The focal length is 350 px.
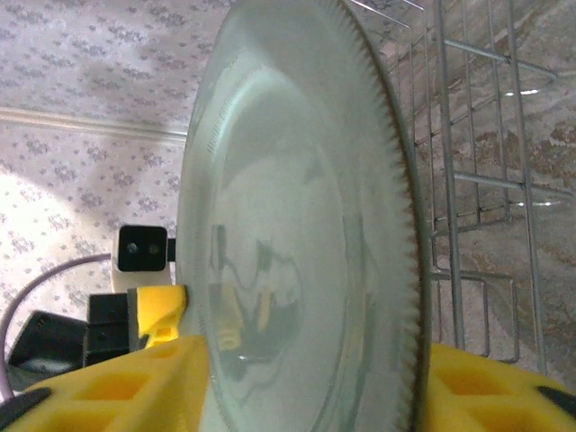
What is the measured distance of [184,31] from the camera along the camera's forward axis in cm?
52.2

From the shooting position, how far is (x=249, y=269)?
0.17m

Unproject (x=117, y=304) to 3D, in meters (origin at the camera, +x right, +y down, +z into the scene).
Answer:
(-0.137, 0.070, 0.278)

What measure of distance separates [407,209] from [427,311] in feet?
0.06

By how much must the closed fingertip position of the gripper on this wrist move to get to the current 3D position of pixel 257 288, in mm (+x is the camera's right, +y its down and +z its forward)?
(-15, -3, 64)

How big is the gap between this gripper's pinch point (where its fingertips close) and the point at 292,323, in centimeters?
3.6

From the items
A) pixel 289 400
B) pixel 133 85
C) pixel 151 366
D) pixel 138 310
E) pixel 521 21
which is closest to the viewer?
pixel 151 366

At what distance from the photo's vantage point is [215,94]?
189 mm

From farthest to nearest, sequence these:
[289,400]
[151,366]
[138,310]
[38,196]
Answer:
[38,196]
[138,310]
[289,400]
[151,366]

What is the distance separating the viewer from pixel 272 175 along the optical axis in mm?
149

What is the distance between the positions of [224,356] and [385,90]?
0.15 metres

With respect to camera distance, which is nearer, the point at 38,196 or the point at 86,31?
the point at 86,31

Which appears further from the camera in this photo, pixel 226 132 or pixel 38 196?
pixel 38 196

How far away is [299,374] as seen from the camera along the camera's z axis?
119mm

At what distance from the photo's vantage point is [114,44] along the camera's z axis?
1.827 feet

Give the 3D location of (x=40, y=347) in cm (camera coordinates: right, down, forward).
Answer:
(-21.2, 11.2, 29.7)

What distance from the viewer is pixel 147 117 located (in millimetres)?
831

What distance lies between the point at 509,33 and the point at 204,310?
311 millimetres

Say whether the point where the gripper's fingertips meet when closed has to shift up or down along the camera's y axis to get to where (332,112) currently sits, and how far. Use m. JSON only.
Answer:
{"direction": "up", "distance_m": 0.064}

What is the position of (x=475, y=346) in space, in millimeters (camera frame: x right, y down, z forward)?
(155, 109, 290)

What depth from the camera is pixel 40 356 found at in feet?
0.97

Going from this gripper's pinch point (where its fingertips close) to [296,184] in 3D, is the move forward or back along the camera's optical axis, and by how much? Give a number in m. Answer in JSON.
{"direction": "forward", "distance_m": 0.037}

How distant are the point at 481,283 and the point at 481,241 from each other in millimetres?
34

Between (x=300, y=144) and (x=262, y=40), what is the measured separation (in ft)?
0.15

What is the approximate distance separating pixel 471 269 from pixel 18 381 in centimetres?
40.6

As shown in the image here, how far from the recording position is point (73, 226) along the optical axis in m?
0.82

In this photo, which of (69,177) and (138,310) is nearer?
(138,310)
